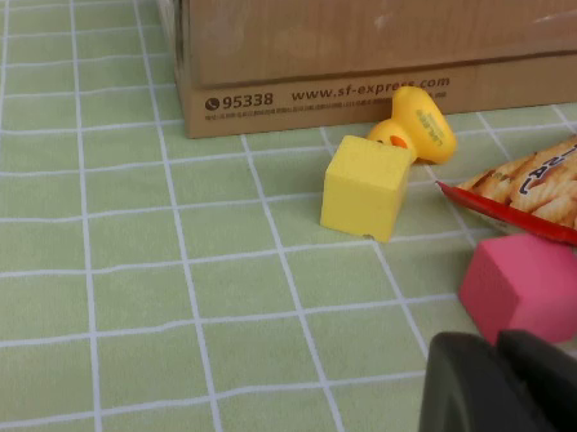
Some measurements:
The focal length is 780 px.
Edge to edge, the yellow cube near x=367, y=176 spans 4 centimetres.
Of the pair the pink cube near x=527, y=281 and the yellow cube near x=367, y=176, the one farther out is the yellow cube.
